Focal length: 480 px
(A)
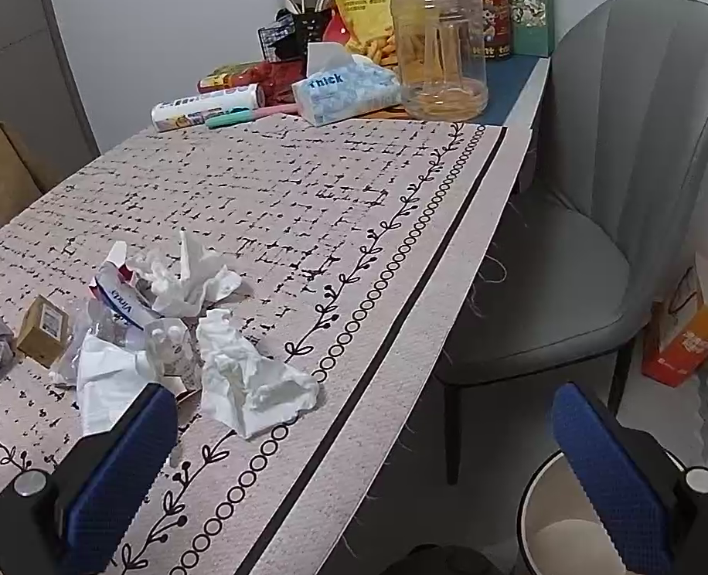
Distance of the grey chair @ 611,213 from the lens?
Approximately 0.798 meters.
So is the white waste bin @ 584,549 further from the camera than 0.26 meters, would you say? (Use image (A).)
Yes.
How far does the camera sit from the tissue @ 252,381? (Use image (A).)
Close to 0.270 meters.
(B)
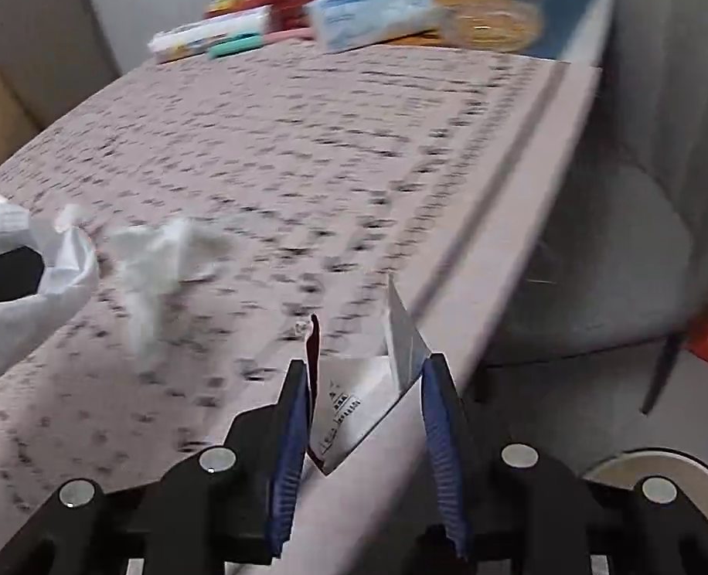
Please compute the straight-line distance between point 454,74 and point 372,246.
Around 0.239 meters.
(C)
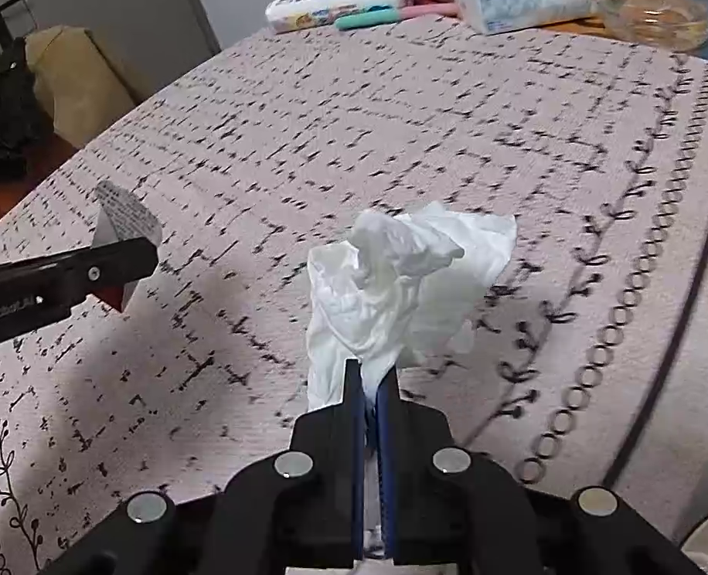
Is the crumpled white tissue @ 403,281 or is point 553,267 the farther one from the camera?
Point 553,267 is the farther one.
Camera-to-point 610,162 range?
I'd say 0.253 meters.
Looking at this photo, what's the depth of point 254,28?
About 1.524 meters from the camera.
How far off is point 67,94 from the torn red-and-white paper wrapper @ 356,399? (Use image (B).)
Looks like 2.039 meters.
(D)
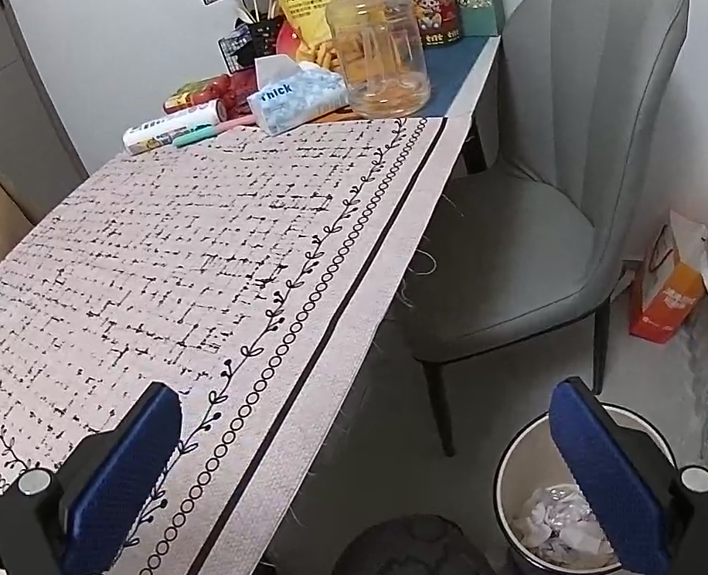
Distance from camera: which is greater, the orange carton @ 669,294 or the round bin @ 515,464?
My answer is the orange carton.
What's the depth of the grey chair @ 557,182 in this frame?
That's 0.893 meters.
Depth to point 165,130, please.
It's 0.756 meters away.
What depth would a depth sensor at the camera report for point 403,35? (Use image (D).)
0.559 meters.
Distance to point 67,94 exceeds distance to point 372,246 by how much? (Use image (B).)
Point 67,94 is 1.310 meters farther back.
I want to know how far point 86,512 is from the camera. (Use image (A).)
The camera is 0.068 meters from point 86,512.
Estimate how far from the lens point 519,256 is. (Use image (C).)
Roughly 0.229 meters from the viewpoint.
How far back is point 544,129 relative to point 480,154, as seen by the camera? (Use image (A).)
I'd say 0.373 meters.
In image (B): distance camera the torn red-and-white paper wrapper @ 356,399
The camera is 0.135 meters from the torn red-and-white paper wrapper @ 356,399.
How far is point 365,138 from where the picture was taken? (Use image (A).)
It's roughly 0.580 meters from the lens.
